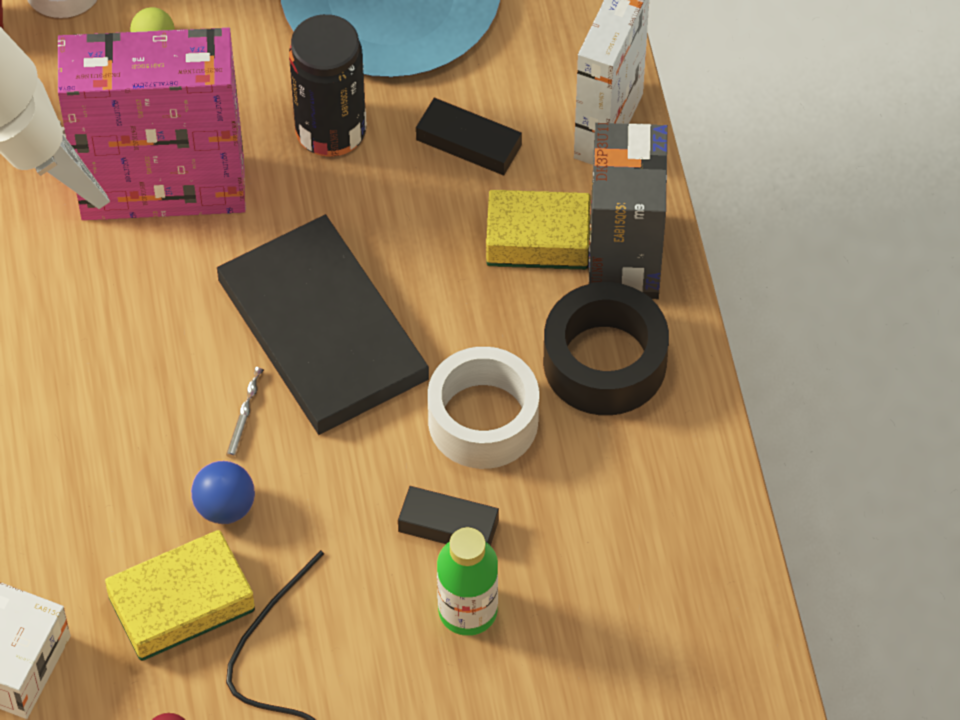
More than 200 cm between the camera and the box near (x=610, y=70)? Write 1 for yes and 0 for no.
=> 1
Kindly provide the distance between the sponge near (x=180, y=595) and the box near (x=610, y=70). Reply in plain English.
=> I get 62 cm.
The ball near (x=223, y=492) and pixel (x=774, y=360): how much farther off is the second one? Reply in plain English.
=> 101 cm, approximately.
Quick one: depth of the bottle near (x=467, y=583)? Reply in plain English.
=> Maybe 290 cm.
